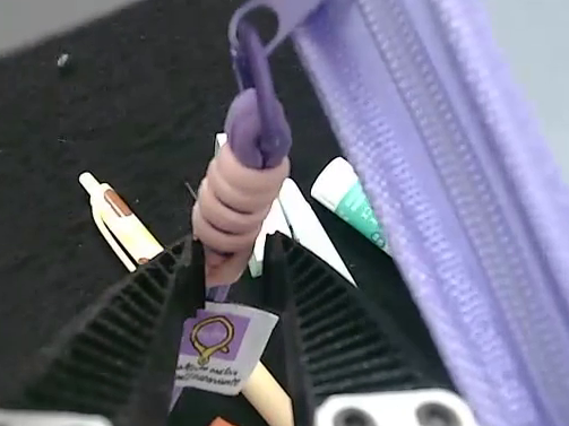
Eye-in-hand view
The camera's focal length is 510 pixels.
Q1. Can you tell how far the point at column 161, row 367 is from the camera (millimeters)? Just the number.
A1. 100

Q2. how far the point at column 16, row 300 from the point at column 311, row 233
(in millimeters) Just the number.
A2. 117

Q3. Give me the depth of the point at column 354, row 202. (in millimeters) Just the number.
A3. 220

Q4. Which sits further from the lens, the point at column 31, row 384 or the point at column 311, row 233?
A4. point at column 311, row 233

